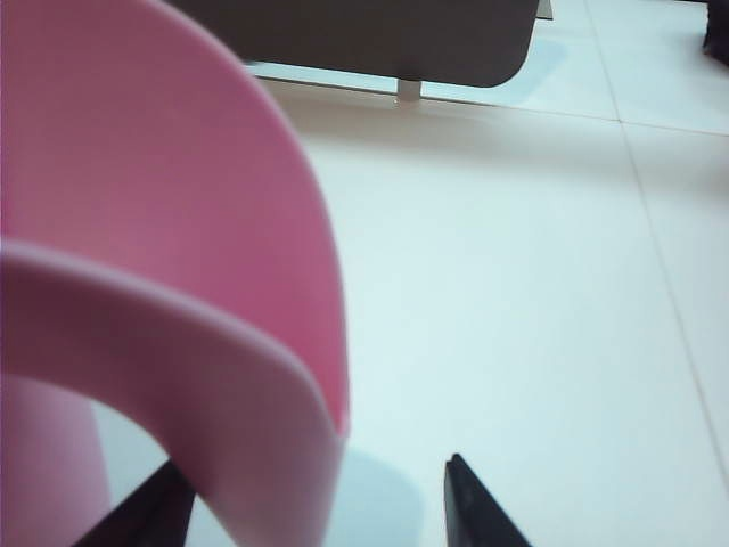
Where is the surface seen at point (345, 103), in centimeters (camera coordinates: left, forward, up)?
(2.5, 50.6, 16.5)

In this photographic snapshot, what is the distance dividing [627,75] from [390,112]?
0.922 feet

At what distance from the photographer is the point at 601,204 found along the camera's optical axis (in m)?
0.400

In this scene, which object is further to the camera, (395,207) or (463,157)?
(463,157)

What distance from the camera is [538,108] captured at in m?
0.511

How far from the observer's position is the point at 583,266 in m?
0.349

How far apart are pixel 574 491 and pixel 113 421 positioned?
22.3 centimetres

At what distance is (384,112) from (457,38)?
0.297 feet

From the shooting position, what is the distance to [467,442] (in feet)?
0.835

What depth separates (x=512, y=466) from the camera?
247mm

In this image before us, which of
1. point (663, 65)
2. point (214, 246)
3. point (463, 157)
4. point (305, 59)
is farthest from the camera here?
point (663, 65)

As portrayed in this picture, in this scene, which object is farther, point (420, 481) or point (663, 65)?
point (663, 65)

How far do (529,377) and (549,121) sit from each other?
30.1 cm

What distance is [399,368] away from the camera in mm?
285

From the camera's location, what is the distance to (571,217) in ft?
1.272

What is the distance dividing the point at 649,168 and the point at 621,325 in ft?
0.638

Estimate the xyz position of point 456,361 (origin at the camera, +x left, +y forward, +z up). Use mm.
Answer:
(-48, 289, -50)

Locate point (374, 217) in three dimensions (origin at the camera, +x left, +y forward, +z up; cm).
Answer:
(-0.2, 38.0, 4.0)

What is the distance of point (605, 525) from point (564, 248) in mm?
187

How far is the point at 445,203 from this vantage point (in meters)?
0.395

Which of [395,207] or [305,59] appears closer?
[395,207]

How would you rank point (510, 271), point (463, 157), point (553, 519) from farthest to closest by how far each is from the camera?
point (463, 157) → point (510, 271) → point (553, 519)

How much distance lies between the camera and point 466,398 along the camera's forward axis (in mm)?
273
